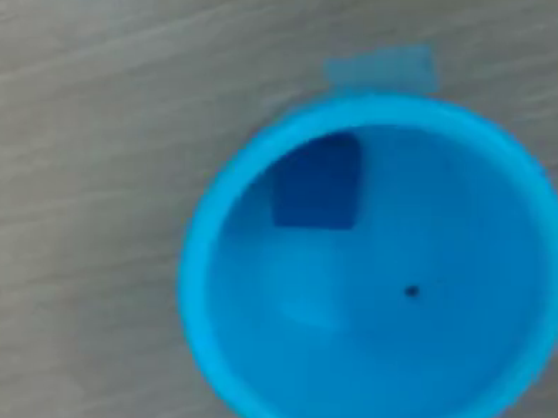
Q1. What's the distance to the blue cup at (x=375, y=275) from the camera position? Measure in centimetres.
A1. Around 29.5 centimetres.

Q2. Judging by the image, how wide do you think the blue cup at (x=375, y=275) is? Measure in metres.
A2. About 0.102 metres across.

